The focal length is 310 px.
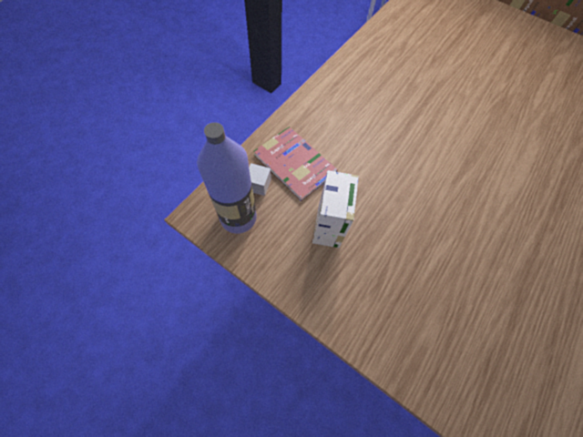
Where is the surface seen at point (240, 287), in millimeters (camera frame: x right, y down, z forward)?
(-250, 334, 1515)

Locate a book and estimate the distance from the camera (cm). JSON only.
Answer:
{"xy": [294, 163], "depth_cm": 80.7}

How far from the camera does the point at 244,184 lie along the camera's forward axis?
0.571 meters

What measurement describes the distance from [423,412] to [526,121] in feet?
2.801

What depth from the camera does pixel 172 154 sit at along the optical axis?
182.6 cm

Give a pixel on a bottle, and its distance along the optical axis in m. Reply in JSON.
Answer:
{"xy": [227, 179], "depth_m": 0.527}

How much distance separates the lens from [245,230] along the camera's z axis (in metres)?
0.736

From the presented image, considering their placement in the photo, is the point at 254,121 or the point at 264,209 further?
the point at 254,121

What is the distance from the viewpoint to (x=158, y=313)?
1.451m

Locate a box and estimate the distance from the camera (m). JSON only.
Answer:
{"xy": [335, 208], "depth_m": 0.597}

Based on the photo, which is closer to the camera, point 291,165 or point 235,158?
point 235,158

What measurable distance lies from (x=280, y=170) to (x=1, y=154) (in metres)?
1.922

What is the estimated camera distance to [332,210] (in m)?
0.595

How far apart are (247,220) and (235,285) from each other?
0.898m

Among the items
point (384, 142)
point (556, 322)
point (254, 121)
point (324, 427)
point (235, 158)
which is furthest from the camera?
point (254, 121)

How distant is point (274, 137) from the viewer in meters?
0.841

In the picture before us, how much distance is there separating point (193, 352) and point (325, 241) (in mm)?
1008

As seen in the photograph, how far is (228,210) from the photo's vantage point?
627 millimetres

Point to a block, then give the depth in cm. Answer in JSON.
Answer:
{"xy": [260, 178], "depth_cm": 74.5}

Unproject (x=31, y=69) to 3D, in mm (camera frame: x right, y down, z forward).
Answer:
(-1724, -987, 2069)

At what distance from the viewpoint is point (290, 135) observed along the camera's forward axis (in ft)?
2.772
